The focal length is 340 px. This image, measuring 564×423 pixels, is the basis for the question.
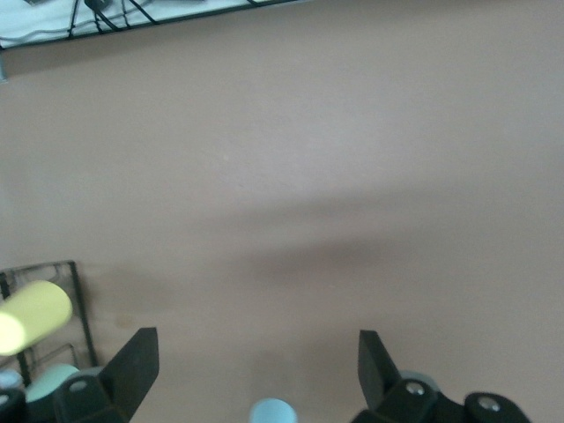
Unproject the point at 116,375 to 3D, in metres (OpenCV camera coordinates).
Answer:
(-0.056, 0.055, 0.113)

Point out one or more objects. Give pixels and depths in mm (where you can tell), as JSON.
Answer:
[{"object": "blue cup", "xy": [270, 411]}, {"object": "yellow cup", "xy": [35, 316], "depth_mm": 440}, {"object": "mint cup", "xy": [53, 380]}]

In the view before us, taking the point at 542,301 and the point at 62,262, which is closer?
the point at 542,301

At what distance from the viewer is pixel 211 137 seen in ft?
1.72

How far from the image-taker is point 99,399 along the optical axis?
101 mm

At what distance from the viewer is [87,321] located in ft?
1.89

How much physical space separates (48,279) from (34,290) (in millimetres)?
122

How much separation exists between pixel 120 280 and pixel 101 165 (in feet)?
0.63

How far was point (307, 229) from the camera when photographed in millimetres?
532

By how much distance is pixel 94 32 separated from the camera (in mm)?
515

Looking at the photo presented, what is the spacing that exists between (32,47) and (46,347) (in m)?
0.50

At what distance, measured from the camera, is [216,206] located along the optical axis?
0.54 meters

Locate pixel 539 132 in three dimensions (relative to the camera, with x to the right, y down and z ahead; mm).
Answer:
(371, -116, 490)

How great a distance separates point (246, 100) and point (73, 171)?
303 mm

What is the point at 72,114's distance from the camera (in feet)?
1.76

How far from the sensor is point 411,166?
20.03 inches

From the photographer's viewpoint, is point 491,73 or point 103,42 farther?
point 103,42

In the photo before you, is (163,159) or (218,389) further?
(218,389)
